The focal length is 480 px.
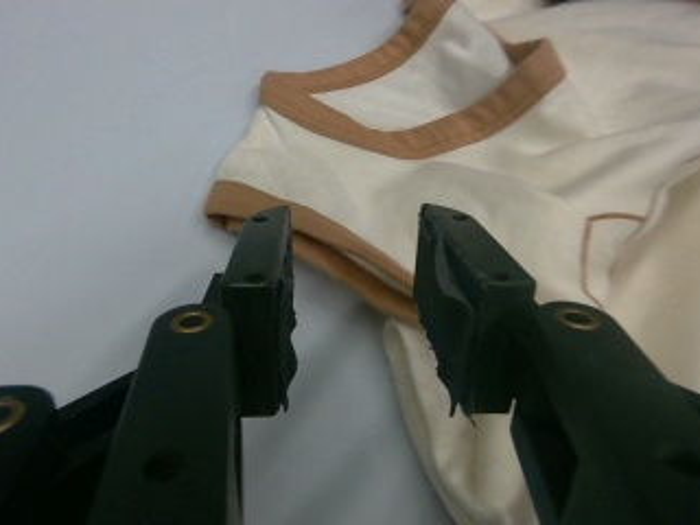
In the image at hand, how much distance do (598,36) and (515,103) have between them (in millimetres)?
75

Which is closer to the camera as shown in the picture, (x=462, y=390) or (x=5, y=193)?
(x=462, y=390)

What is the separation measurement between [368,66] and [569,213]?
9.4 centimetres

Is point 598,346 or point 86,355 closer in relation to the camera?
point 598,346

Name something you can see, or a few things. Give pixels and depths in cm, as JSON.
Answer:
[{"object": "bodysuit", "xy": [517, 143], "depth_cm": 18.0}]

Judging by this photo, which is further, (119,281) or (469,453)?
(119,281)

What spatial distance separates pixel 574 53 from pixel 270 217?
176mm

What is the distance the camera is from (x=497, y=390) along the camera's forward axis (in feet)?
0.270

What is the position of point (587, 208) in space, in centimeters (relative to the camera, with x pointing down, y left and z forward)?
(-1.8, -7.8, 16.1)

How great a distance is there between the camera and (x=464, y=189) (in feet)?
0.523

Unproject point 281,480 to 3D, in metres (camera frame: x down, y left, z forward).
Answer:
(0.056, 0.018, 0.120)

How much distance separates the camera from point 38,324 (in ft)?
0.409

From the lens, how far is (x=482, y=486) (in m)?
0.106

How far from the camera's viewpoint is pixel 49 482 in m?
0.054

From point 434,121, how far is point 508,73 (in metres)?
0.034

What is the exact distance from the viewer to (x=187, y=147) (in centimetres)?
15.8

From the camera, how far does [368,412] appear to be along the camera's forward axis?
0.131m

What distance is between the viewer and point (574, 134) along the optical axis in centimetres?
18.0
